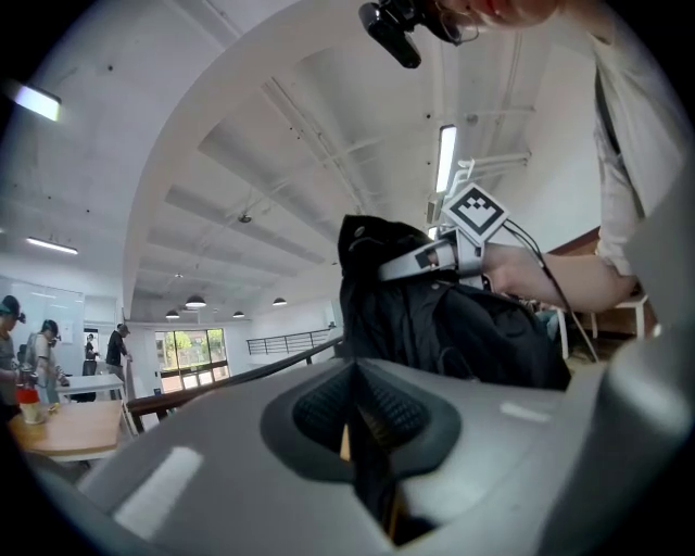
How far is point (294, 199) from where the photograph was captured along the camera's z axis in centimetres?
293.8

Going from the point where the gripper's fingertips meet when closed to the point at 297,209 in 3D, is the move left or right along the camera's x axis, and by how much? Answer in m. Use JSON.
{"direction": "left", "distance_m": 1.155}

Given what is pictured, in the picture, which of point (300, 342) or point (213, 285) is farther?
point (300, 342)

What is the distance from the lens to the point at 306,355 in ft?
5.382

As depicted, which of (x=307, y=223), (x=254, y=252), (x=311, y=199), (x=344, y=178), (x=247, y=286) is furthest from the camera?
(x=247, y=286)

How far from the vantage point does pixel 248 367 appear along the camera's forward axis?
269.27 inches

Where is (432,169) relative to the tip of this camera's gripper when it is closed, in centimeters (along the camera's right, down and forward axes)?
(147.3, -202.5, 239.0)

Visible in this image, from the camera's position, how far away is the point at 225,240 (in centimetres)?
359.0

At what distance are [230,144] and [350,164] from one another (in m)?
1.759

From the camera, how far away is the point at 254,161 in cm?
191.7

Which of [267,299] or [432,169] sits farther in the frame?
[267,299]

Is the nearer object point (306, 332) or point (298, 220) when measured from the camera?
point (298, 220)

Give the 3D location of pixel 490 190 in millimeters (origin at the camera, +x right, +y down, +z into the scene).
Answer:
(3049, -1921, 2711)

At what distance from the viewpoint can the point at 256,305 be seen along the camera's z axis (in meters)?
6.998

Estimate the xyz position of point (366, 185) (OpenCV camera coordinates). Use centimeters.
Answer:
(27.9, -173.2, 281.7)

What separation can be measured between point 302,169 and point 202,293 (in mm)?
6289

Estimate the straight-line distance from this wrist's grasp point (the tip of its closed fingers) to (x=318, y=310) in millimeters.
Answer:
6641

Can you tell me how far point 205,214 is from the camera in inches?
97.91

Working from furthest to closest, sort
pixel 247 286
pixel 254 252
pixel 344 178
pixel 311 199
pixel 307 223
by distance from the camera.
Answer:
pixel 247 286 → pixel 254 252 → pixel 307 223 → pixel 311 199 → pixel 344 178

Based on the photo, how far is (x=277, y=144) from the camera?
177.7 centimetres

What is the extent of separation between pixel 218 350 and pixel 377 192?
9.354 metres

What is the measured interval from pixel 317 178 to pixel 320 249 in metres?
3.146

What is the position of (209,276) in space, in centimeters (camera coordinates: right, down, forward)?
(-480.6, -4.6, 451.6)

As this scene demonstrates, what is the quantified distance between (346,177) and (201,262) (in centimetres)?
470.2

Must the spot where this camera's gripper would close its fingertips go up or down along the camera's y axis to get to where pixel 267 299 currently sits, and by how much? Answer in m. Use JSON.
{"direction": "down", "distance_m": 0.920}

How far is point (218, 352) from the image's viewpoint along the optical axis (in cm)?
630.3

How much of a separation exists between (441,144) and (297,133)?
5.531ft
